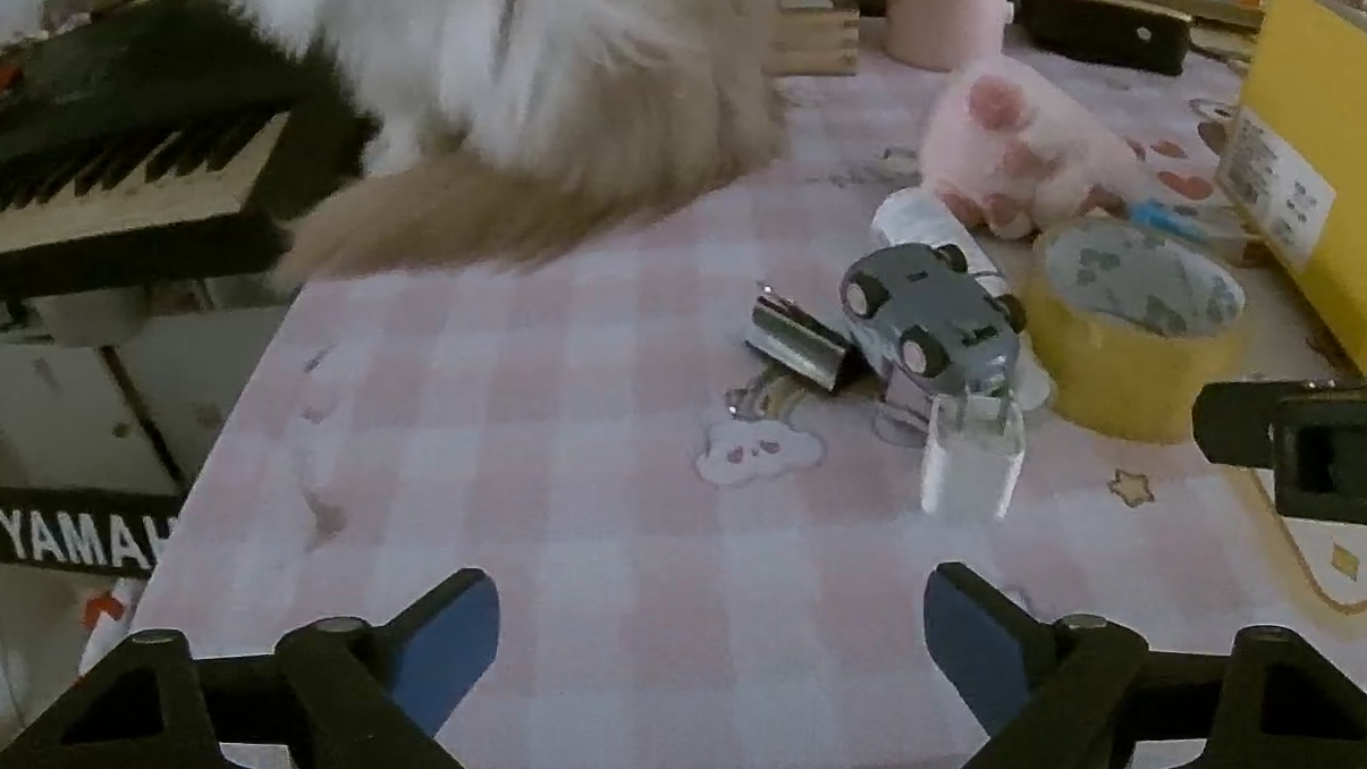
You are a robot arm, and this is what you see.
Q: If your eyes travel down the frame, which of the pink plush toy or the grey toy car is the final one they meet?
A: the grey toy car
Q: If the camera rolled a half turn around its lens axis, which side of the image would the grey toy car be on, right or left?
A: left
Q: If this image were projected onto a see-through screen, is the grey toy car on the left or right for viewers on the projector's side?
A: right
